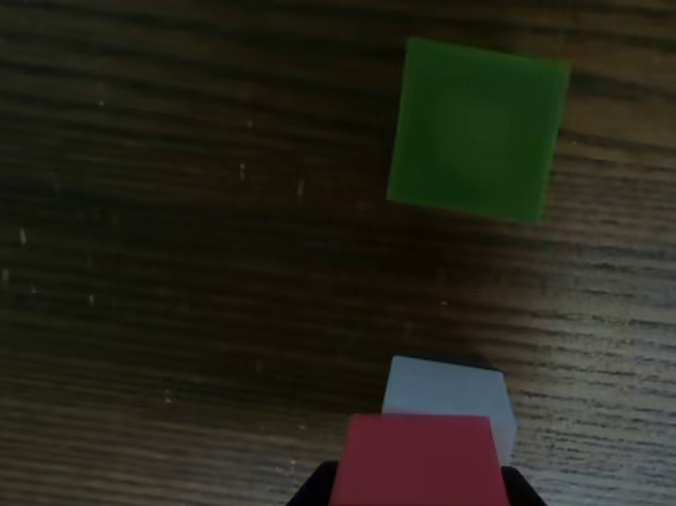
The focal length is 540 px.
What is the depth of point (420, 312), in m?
0.122
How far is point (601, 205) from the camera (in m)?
0.115
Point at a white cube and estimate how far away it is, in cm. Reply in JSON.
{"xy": [432, 388], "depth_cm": 11.8}
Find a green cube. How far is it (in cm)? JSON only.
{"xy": [480, 94], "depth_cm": 8.5}
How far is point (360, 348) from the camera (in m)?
0.125
